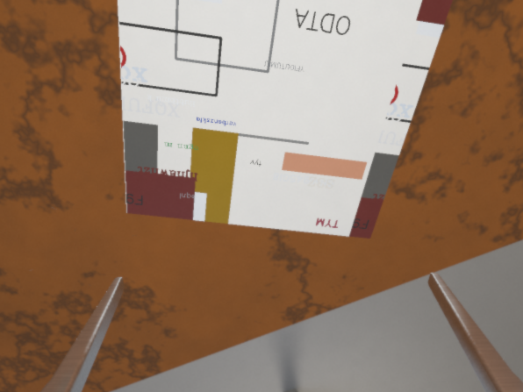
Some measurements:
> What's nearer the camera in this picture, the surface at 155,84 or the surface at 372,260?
The surface at 155,84 is closest.
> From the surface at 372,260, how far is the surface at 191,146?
Somewhere around 19.2 centimetres.
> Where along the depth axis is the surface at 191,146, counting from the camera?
About 29.5 centimetres.
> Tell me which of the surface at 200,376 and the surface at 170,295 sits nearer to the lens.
The surface at 170,295.
